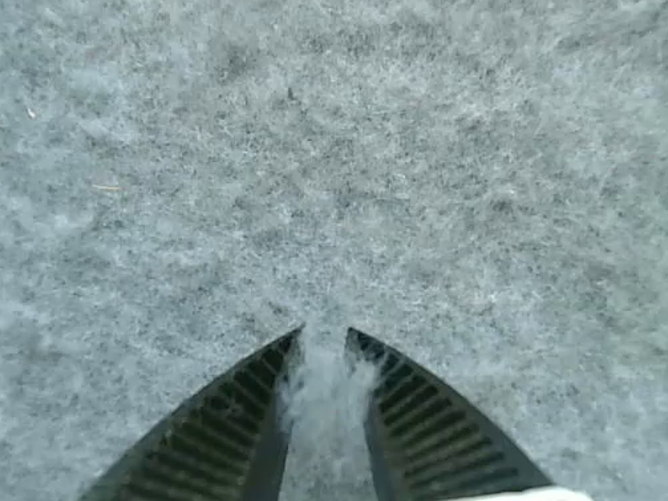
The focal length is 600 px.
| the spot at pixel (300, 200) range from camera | 14 cm |
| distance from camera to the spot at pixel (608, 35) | 15 cm |
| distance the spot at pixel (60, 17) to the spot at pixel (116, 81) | 2 cm |
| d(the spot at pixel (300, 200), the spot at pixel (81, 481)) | 8 cm |
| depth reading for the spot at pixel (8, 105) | 15 cm |
